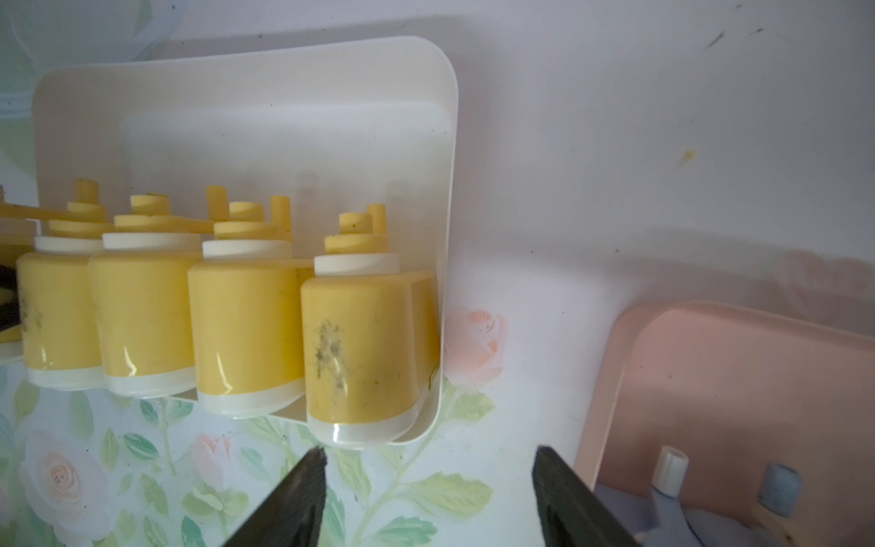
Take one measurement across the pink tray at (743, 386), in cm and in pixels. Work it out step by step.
True size ≈ 10.4 cm
Edges: (721, 513), (769, 314)
Size in the image = √((769 - 721)² + (513 - 314)²) = 205 px
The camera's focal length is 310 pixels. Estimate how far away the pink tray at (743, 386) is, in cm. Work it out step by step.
Distance from the camera = focal length × true size / size in the image = 310 × 10.4 / 205 = 15.7 cm
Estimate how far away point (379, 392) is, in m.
0.115
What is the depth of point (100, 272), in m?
0.134
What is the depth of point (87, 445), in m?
0.274
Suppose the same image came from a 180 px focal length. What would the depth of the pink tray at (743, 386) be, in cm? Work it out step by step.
Distance from the camera = focal length × true size / size in the image = 180 × 10.4 / 205 = 9.1 cm
